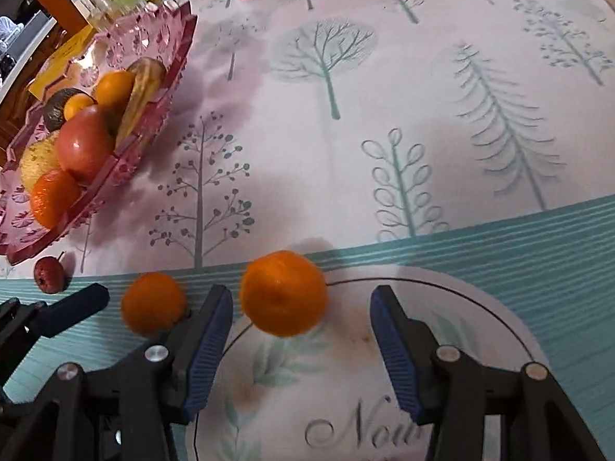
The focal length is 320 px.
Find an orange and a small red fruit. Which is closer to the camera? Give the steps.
Orange: at (283, 295), depth ≈ 13.2 cm
Small red fruit: at (50, 276), depth ≈ 20.3 cm
Comparison: 13.2 < 20.3
Closer to the camera: orange
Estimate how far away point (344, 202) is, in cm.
17.8
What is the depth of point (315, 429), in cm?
13.2
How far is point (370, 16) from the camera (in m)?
0.24
